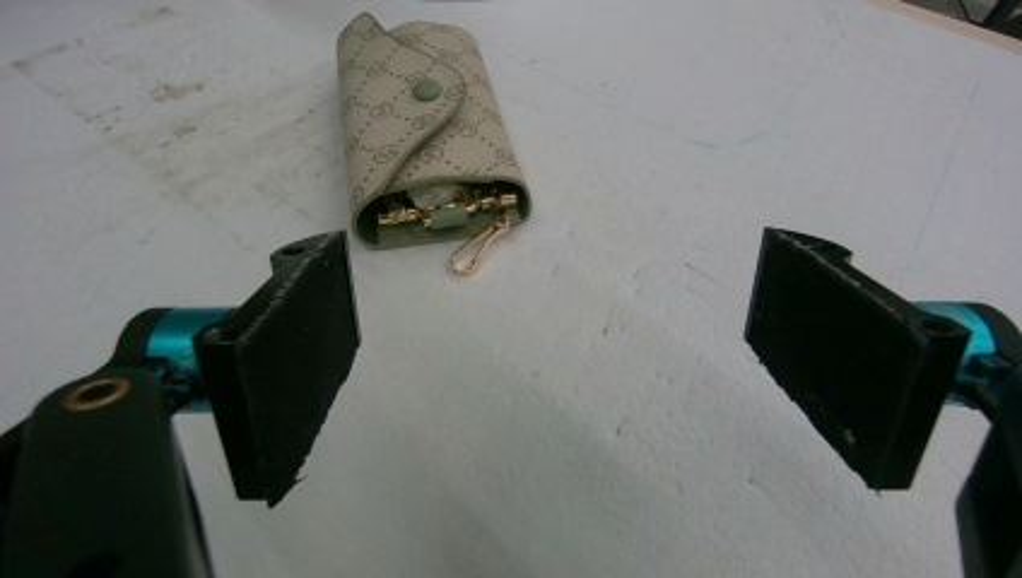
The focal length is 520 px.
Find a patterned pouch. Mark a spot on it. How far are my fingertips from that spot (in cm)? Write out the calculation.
Where the fingertips would meet: at (551, 328), depth ≈ 11.2 cm
Patterned pouch: at (435, 174), depth ≈ 17.0 cm
Forward = object depth − fingertip depth = 17.0 − 11.2 = 5.8 cm
Right of the fingertips ≈ -3.3 cm
Down from the fingertips ≈ -4.6 cm
Distance = √(forward² + right² + down²) = √(5.8² + (-3.3)² + (-4.6)²) = 8.1 cm
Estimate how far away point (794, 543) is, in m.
0.133
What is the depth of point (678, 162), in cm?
22.0
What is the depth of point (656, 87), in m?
0.252
